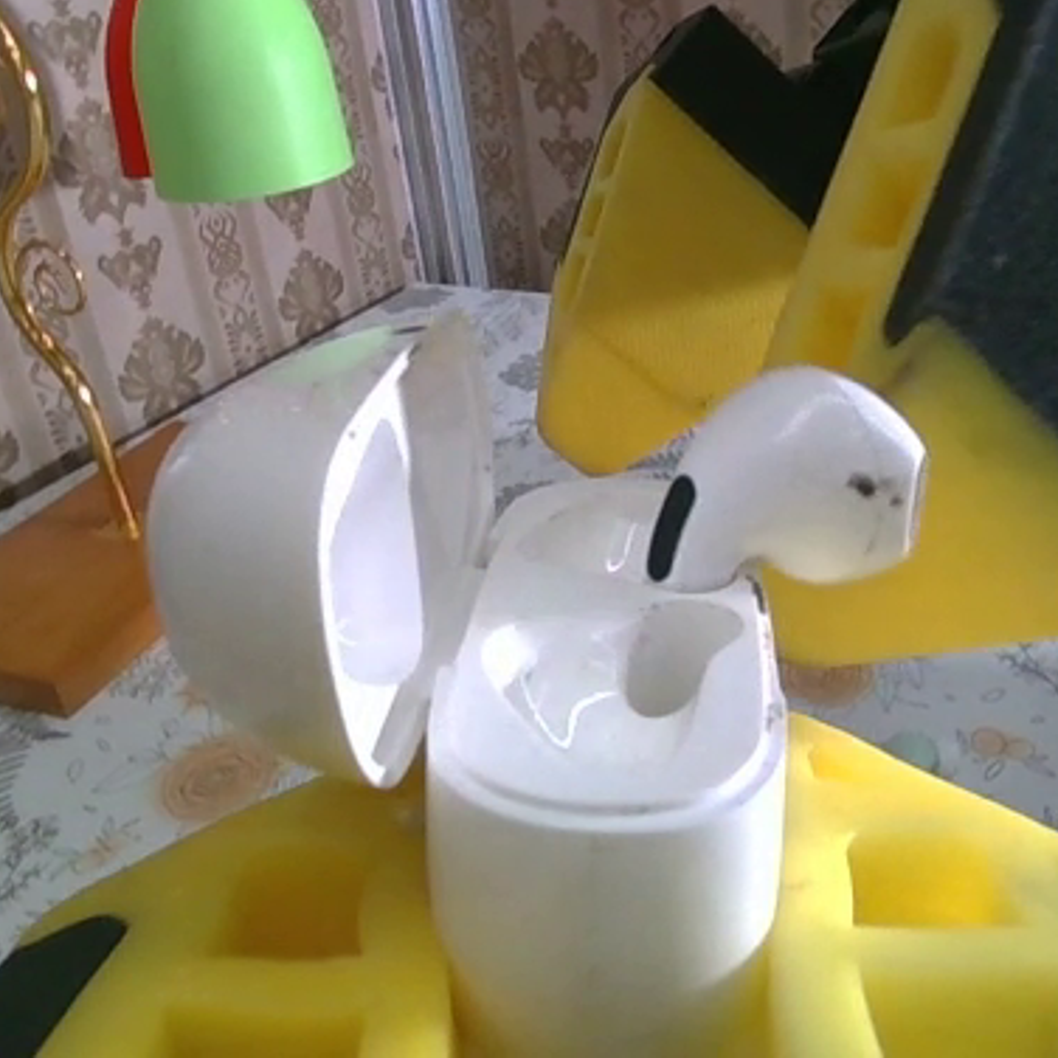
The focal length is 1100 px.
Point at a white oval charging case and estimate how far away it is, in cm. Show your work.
Location: (353, 609)
Opposite edges: (265, 372), (750, 982)
Size in pixels = sqrt((750 - 265)^2 + (982 - 372)^2) = 779 px
Real size: about 4.6 cm
Depth = focal length * real size / size in pixels = 1100 * 4.6 / 779 = 6.5 cm
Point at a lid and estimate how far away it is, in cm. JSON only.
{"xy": [322, 507], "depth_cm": 5.8}
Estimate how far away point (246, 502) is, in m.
0.060
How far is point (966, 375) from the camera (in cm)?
8.0
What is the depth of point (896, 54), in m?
0.096
